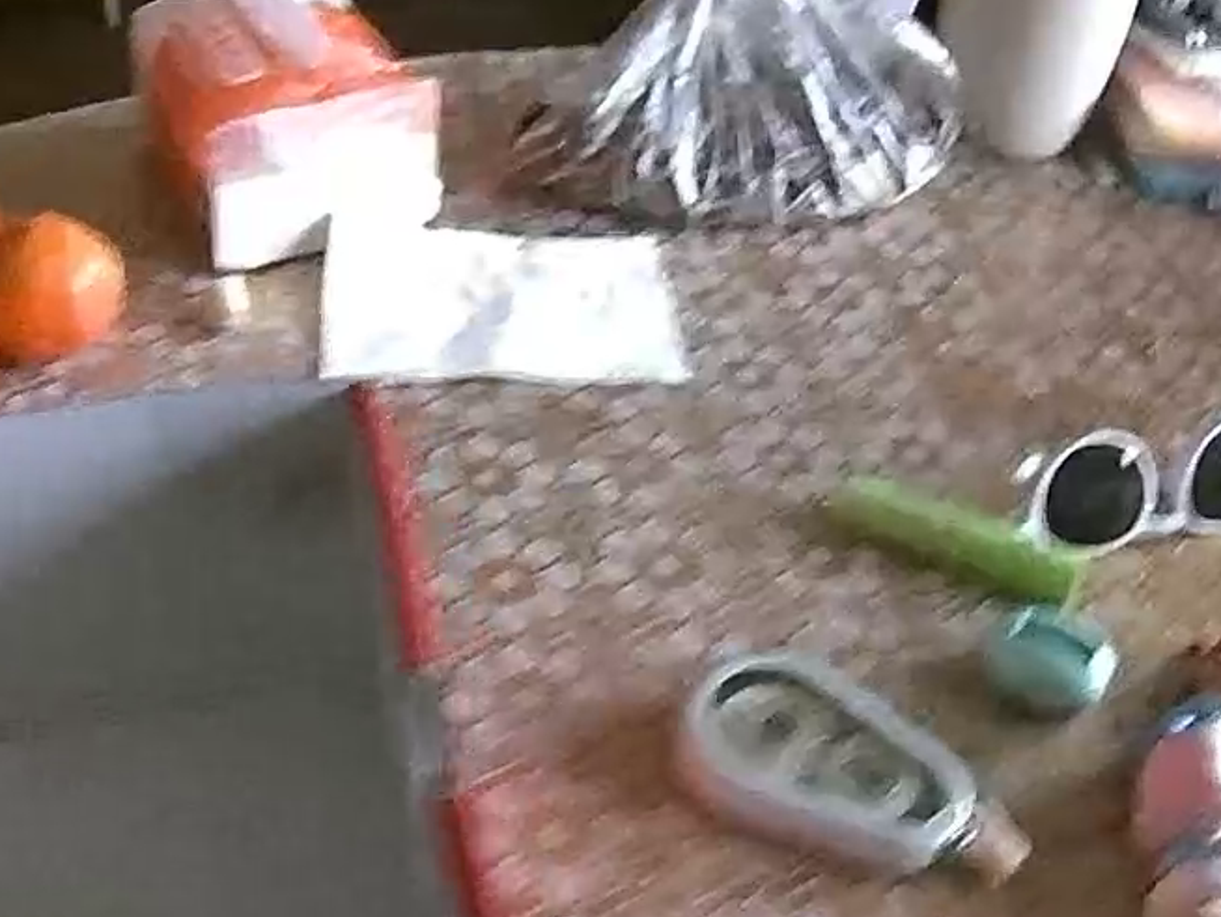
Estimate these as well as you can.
At which pixel can you see the small teal case, and how far away, in cm? (Use "NOT_FOUND" if it's out of view.)
[1046, 656], 38.5 cm
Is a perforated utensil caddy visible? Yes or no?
No
Find the green tube and give the pixel. (Use "NOT_FOUND" if it's out of view.)
[947, 536]
